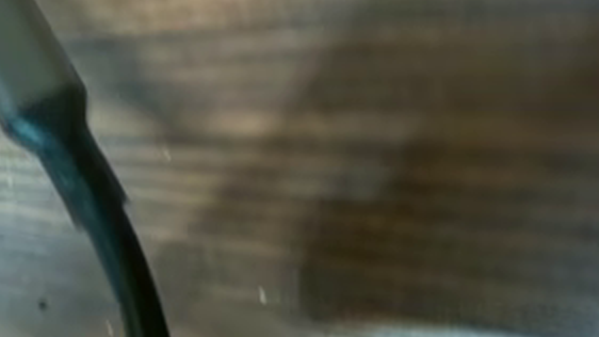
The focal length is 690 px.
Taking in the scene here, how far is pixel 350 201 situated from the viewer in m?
0.09

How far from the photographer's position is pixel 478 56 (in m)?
0.07

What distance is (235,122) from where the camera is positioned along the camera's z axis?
91 mm

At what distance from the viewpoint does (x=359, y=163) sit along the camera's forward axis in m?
0.09

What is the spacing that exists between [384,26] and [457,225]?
2.6 cm

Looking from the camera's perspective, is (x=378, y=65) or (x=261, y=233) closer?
(x=378, y=65)

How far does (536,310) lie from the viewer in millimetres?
88

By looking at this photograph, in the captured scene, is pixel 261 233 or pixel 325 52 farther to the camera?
pixel 261 233

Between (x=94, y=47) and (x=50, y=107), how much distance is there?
0.048 ft

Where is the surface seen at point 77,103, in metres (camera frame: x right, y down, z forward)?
(-0.029, -0.008, 0.087)

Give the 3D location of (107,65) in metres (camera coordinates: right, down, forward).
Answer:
(-0.027, -0.015, 0.095)

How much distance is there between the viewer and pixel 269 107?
0.09m

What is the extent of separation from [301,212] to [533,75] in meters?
0.04

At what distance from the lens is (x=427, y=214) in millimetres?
86

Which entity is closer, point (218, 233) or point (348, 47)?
point (348, 47)

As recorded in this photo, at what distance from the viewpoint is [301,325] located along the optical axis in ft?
0.35

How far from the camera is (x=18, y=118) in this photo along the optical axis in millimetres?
83

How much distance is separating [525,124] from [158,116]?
0.05 metres

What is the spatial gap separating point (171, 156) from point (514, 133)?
0.154 feet

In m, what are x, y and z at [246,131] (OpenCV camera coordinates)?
(-0.007, -0.005, 0.091)

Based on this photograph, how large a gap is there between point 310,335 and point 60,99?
2.07 inches
